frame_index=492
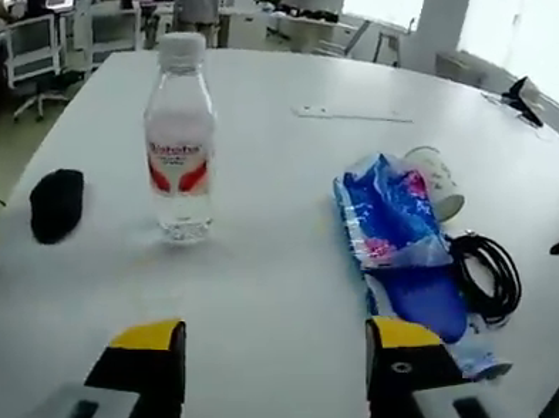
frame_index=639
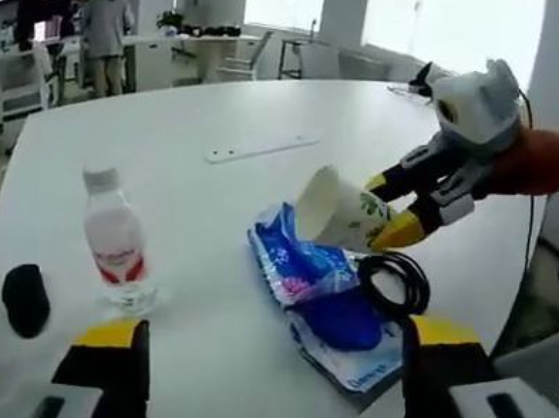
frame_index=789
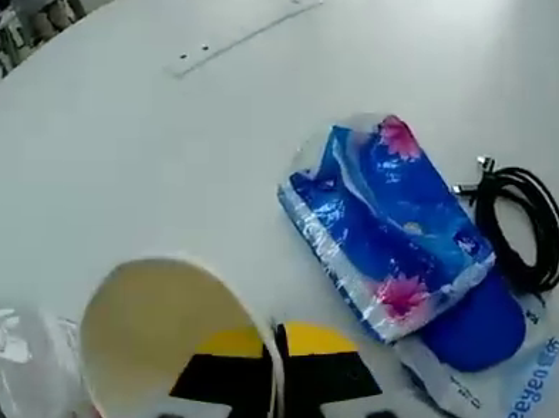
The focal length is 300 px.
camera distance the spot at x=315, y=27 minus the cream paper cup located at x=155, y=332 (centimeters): 26.7
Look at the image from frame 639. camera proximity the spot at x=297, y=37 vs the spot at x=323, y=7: spot at x=323, y=7
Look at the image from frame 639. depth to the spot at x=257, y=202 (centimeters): 49.6
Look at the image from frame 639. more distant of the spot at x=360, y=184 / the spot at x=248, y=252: spot at x=360, y=184
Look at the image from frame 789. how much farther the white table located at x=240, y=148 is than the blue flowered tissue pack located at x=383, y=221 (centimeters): 9.0
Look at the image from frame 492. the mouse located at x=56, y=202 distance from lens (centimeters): 24.3
